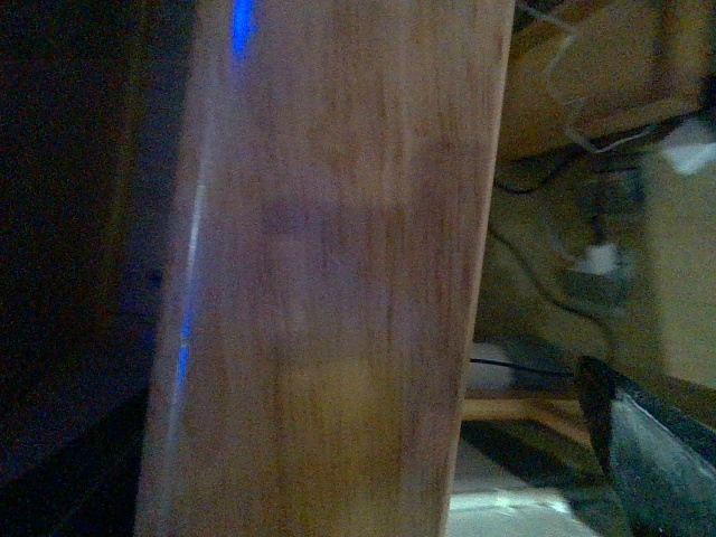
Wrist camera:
Question: Give me the depth of the point at (257,120).
Answer: 6.3 cm.

Question: At what distance from the camera does the close wooden board at (336,281) appear?
Answer: 6.8 cm.

Question: At what distance from the camera does the point at (424,244) appear?
Answer: 7.1 cm.

Question: how far between the point at (331,286) and the point at (257,120)
Answer: 2.6 cm.

Question: Looking at this photo, what's the depth of the point at (331,286)?
Answer: 6.8 cm.

